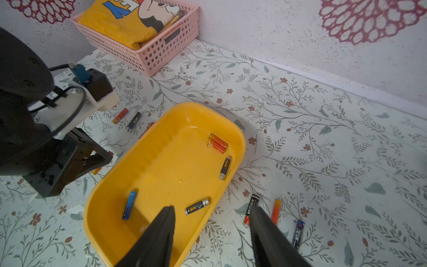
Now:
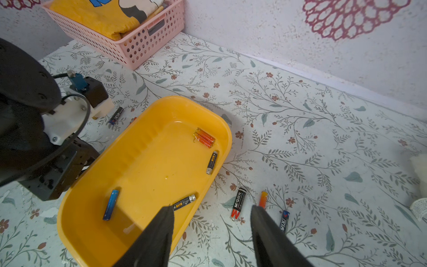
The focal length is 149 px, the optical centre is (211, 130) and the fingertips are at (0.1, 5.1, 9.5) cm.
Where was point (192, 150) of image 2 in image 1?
[205, 155]
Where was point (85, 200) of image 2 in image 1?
[107, 200]
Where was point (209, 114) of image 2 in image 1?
[222, 120]
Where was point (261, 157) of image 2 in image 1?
[275, 164]
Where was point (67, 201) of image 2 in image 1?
[92, 200]
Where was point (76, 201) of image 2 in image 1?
[99, 200]
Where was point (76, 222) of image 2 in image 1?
[99, 220]
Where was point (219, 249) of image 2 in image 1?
[232, 255]
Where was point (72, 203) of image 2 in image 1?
[96, 202]
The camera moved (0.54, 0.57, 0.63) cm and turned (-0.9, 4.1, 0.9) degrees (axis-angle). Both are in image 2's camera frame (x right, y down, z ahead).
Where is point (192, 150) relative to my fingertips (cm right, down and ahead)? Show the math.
In image 1: (205, 155)
Lens distortion: small
Without the rotation = (205, 155) rotated by (0.9, -4.1, -0.9) degrees = (195, 153)
Shift in x = 195 - 192 = 3 px, too small to triangulate
Depth ≈ 30.0 cm
Right of the camera ≈ -3.8 cm
Down from the camera ≈ 3.7 cm
Offset = (right, down, depth) - fingertips = (-3.8, 3.7, 30.0) - (0.1, 5.1, 9.5) = (-3.9, -1.4, 20.5) cm
Would closing now pinch that exact spot? no
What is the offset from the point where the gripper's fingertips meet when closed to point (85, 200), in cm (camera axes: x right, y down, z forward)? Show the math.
In image 1: (107, 200)
Lens distortion: small
Without the rotation = (107, 200) rotated by (0.9, -4.1, -0.9) degrees = (92, 203)
Shift in x = 92 - 85 = 7 px, too small to triangulate
Depth ≈ 22.2 cm
Right of the camera ≈ -18.8 cm
Down from the camera ≈ 9.7 cm
Offset = (right, down, depth) - fingertips = (-18.8, 9.7, 22.2) - (0.1, 5.1, 9.5) = (-18.9, 4.6, 12.7) cm
Would closing now pinch that exact spot? no
